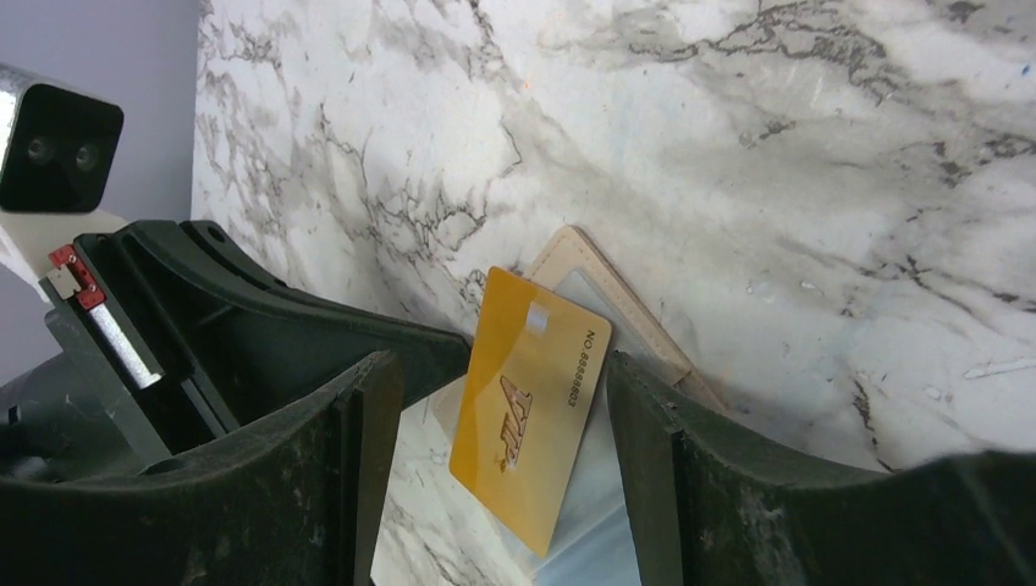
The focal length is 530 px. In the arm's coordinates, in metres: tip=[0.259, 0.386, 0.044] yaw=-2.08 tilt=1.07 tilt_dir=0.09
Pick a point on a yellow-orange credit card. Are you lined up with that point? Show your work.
Yellow-orange credit card: pixel (541, 338)
Spot straight below the gripper: (566, 351)
Error right in the picture ≈ -0.010 m
Error up in the picture ≈ 0.003 m
Picture right, in the arm's axes = (cos(yaw), sin(yaw)) = (cos(-2.08), sin(-2.08)) = (-0.487, -0.873)
Picture up, in the arm's axes = (-sin(yaw), cos(yaw)) = (0.873, -0.487)
Move = error right × picture right + error up × picture up = -0.010 × (-0.487, -0.873) + 0.003 × (0.873, -0.487) = (0.007, 0.007) m
New position = tip + move = (0.259, 0.386) + (0.007, 0.007) = (0.266, 0.393) m
Length of the move = √(0.007² + 0.007²) = 0.010 m
Lined up (within 0.02 m)? 0.010 < 0.02, so yes
